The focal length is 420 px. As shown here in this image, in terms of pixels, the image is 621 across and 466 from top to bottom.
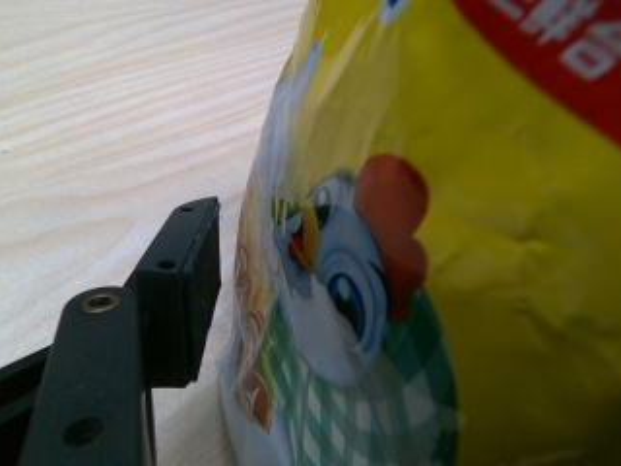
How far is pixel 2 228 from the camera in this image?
0.132 m

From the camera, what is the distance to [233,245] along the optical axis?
15.6cm

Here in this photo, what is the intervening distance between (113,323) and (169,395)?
0.057 metres

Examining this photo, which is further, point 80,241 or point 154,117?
point 154,117

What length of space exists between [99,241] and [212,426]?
0.238ft

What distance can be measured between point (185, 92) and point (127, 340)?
0.172m

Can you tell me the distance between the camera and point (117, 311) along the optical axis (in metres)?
0.072

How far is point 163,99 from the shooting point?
199mm

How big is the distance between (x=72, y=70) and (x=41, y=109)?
0.033 metres

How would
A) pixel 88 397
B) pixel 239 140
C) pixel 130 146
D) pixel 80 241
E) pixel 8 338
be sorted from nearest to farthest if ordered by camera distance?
1. pixel 88 397
2. pixel 8 338
3. pixel 80 241
4. pixel 130 146
5. pixel 239 140

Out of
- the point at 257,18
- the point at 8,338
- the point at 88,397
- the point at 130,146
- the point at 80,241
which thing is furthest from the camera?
the point at 257,18

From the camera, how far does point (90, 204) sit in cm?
14.8

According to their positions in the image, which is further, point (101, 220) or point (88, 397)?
point (101, 220)

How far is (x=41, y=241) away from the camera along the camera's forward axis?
13.3cm

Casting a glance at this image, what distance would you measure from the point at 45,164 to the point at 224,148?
0.073m

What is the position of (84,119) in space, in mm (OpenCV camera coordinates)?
(-98, -49, 175)

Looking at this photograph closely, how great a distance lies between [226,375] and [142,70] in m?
0.166

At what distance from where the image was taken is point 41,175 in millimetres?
150

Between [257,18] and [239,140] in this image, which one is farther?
[257,18]

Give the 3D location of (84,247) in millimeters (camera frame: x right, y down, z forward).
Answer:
(-76, 5, 137)

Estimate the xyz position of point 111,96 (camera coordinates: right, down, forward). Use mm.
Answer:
(-93, -64, 190)

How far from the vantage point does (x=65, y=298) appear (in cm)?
12.5

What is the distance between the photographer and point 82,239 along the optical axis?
0.455 ft
